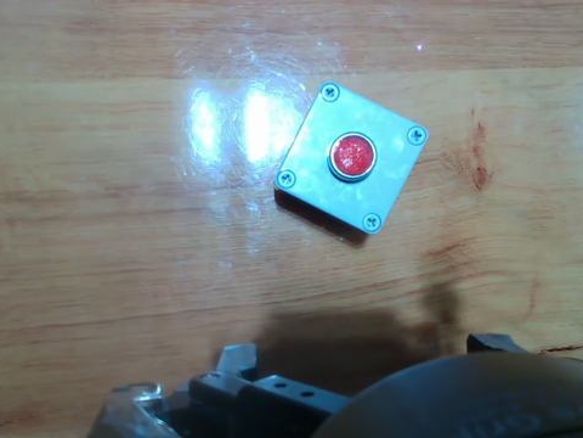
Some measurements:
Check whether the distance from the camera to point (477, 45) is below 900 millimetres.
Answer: Yes.
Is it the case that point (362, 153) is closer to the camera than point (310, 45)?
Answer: Yes.
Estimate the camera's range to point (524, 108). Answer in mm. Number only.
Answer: 435
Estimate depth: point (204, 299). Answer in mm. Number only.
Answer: 426
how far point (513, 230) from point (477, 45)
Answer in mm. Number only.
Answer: 145
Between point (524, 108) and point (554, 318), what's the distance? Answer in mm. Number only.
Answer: 163
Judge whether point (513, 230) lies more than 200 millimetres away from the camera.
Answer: Yes.
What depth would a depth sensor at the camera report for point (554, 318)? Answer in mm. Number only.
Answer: 438
